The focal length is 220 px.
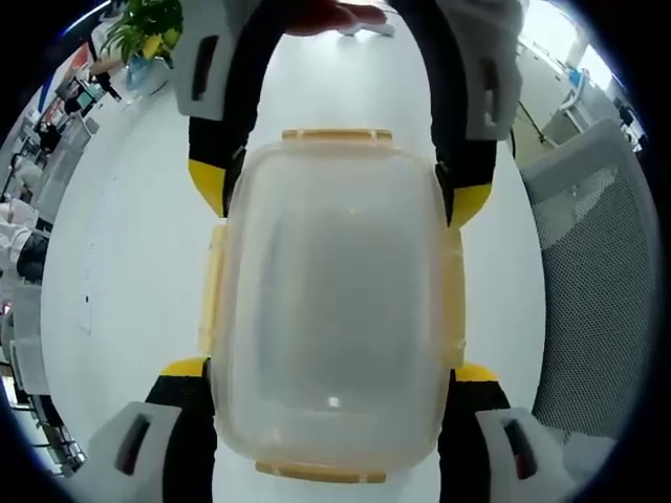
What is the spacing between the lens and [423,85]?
220mm

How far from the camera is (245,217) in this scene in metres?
0.157

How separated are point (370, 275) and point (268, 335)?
8.0 centimetres

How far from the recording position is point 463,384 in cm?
6.7

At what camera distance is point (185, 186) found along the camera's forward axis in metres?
0.196

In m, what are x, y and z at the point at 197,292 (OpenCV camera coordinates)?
(-0.115, 0.028, 0.164)

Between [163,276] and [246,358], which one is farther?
[163,276]

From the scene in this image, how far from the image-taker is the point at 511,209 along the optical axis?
166 millimetres

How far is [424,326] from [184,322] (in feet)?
0.630

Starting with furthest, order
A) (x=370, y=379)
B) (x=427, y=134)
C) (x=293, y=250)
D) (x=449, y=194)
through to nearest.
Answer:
(x=427, y=134) > (x=293, y=250) > (x=370, y=379) > (x=449, y=194)

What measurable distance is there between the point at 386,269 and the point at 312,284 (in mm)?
51

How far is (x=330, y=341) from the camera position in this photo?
13.7cm

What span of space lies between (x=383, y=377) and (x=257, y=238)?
5.14 inches

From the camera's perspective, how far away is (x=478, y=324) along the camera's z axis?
14.3 cm

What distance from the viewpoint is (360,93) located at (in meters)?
0.215

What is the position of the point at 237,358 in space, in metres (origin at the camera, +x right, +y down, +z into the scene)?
(-0.066, 0.069, 0.134)

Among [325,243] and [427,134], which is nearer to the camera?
[325,243]

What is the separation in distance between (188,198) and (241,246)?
10.7 cm

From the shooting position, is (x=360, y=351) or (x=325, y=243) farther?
(x=325, y=243)

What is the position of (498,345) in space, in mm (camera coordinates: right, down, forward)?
(138, 71, 136)

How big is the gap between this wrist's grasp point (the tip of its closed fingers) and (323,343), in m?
0.014

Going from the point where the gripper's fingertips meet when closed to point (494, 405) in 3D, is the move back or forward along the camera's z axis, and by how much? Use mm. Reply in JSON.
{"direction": "back", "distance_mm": 75}

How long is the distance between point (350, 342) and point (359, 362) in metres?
0.015

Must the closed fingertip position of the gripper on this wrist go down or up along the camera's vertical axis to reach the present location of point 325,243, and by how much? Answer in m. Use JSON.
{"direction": "up", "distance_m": 0.062}

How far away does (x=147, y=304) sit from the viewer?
16.4cm

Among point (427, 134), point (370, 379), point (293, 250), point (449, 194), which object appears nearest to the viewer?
point (449, 194)

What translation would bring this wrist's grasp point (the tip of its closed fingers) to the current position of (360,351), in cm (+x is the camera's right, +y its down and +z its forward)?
(2.1, 0.9, 1.0)
